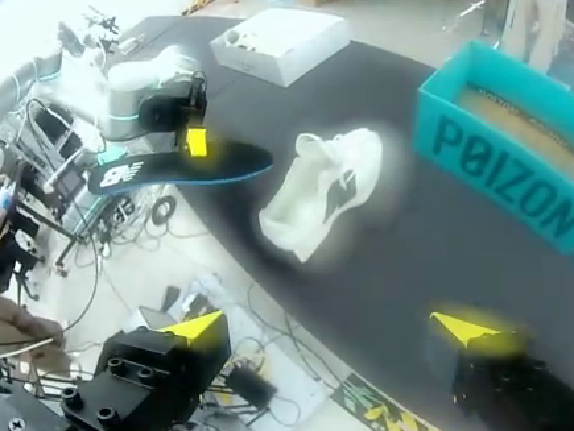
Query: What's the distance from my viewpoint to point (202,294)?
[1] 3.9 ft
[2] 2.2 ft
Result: 1
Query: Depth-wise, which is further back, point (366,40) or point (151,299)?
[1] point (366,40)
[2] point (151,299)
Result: 1
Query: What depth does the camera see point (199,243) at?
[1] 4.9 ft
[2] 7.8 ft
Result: 1
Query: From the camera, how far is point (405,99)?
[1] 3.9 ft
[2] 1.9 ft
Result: 2
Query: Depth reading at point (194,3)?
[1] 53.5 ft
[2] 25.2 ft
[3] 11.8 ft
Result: 3
